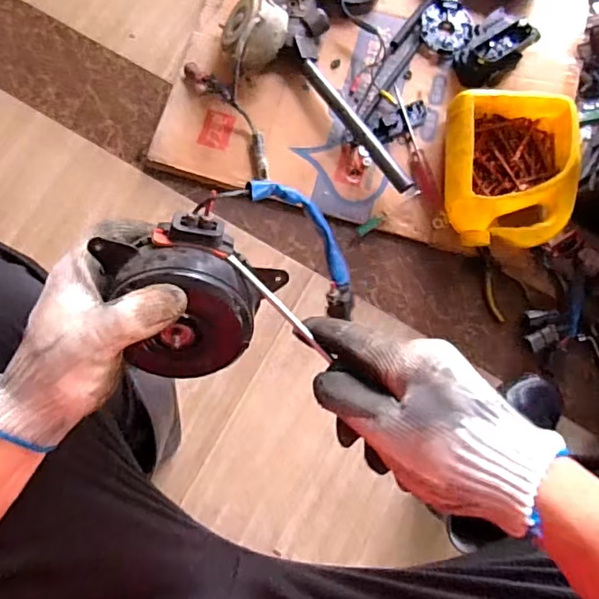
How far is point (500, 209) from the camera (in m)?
0.731
